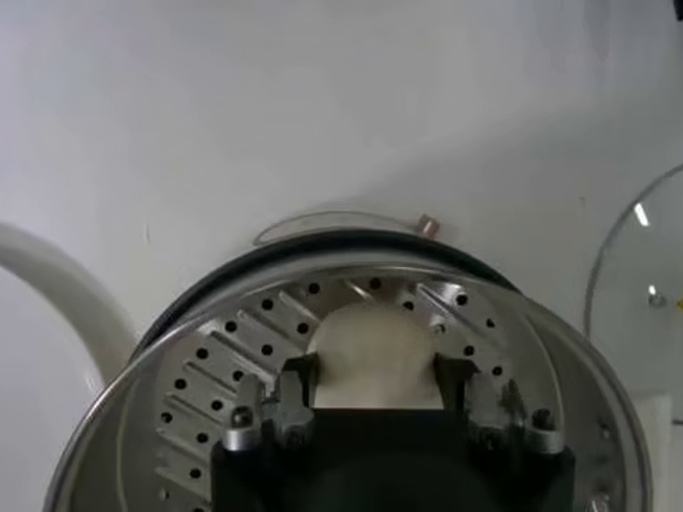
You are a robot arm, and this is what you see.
- What's the z-distance of the point at (609, 146) from the camera?
- 40.9 cm
- does the camera sit more than 31 cm from the point at (223, 226)
Reply YES or NO.
- YES
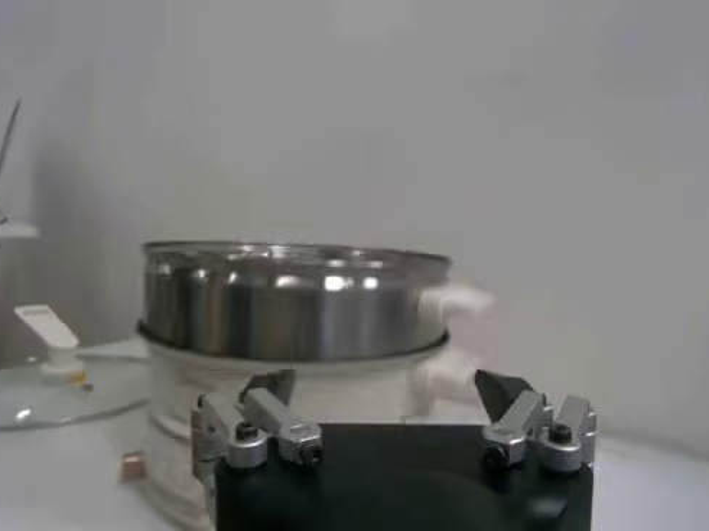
- What's the z-distance of the point at (7, 85) from the camera?
- 131.3 cm
- does the camera sit more than 130 cm from the white handle @ (51, 329)
Reply YES or NO.
- NO
